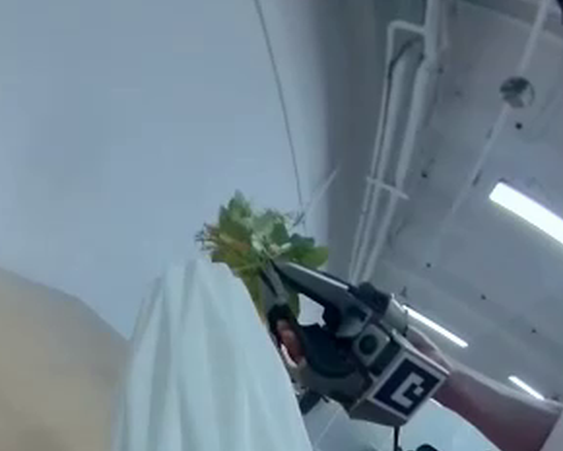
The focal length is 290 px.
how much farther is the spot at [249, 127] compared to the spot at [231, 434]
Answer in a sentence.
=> The distance from the camera to the spot at [249, 127] exceeds that to the spot at [231, 434] by 1.4 m.
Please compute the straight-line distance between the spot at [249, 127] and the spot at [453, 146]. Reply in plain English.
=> Straight-line distance, the spot at [249, 127] to the spot at [453, 146]: 2.3 m.
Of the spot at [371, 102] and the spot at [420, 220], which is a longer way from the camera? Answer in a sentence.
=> Of the two, the spot at [371, 102] and the spot at [420, 220], the farther is the spot at [420, 220].
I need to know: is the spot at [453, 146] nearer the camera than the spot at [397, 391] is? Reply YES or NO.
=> NO
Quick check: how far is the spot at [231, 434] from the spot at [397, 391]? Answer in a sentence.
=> The actual distance between the spot at [231, 434] and the spot at [397, 391] is close to 0.2 m.
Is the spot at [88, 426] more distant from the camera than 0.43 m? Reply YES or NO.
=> NO
